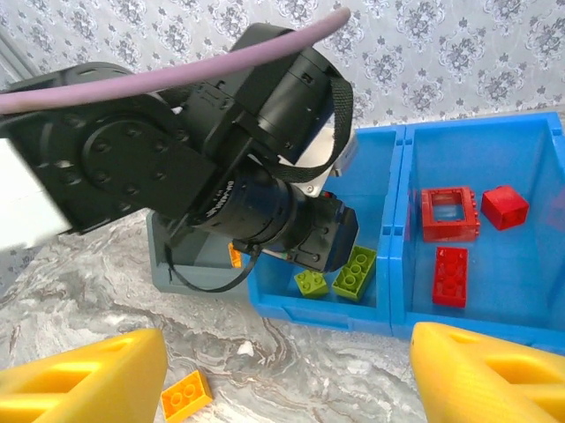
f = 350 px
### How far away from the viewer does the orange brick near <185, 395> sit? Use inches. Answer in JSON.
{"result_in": 14.5}

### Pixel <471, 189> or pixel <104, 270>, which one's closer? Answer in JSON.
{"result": "pixel <471, 189>"}

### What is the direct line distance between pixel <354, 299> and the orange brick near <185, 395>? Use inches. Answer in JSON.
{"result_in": 8.3}

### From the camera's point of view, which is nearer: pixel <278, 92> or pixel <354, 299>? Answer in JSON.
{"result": "pixel <278, 92>"}

